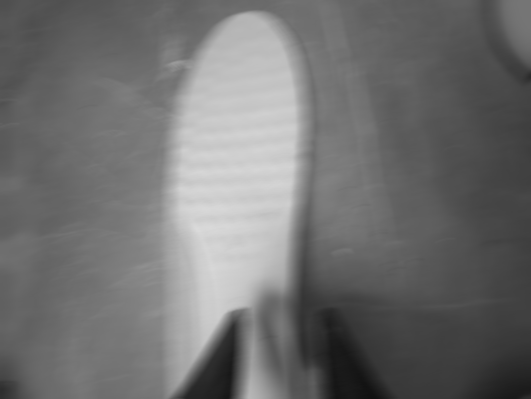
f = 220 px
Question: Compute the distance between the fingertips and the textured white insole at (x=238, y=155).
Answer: The fingertips are 7.8 centimeters from the textured white insole at (x=238, y=155).

